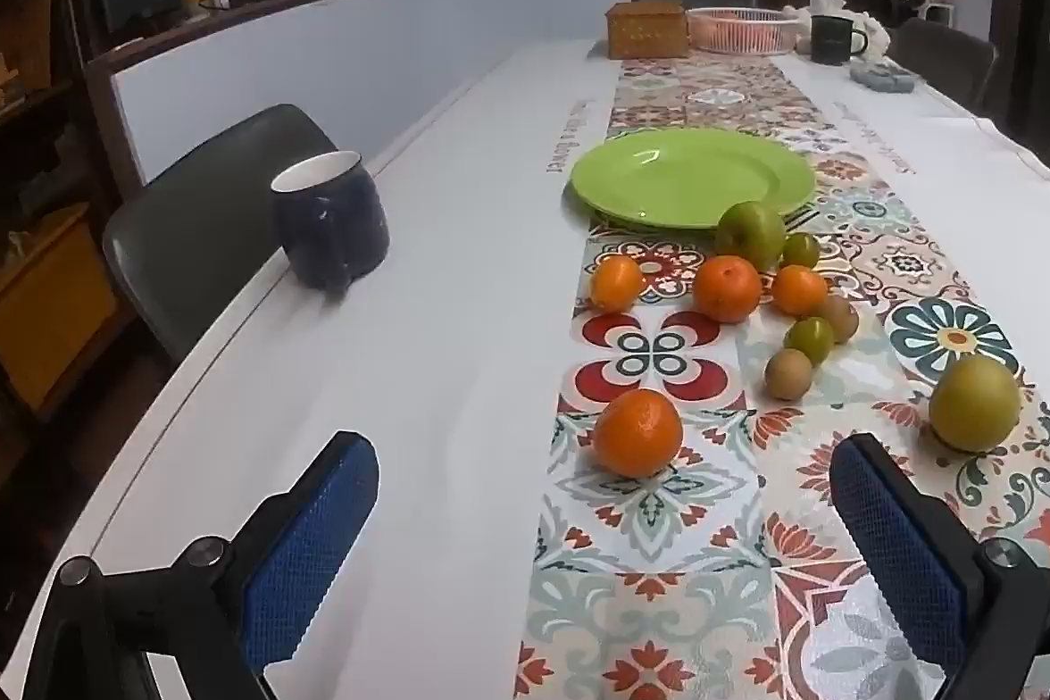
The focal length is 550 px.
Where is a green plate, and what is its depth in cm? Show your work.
Pixel: (677, 179)
Opposite edges: (570, 179), (814, 179)
Size in the image = 814 - 570 = 244 px
Real size ~ 21.8 cm
Depth = focal length * real size / size in the image = 550 * 21.8 / 244 = 49.1 cm
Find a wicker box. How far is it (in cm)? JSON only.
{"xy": [646, 30], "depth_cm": 98.7}
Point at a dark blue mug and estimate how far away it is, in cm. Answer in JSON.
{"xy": [329, 216], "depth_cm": 35.7}
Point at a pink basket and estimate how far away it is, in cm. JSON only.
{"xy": [716, 30], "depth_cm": 103.0}
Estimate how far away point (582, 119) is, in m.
0.70
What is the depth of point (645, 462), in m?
0.23
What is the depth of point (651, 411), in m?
0.23
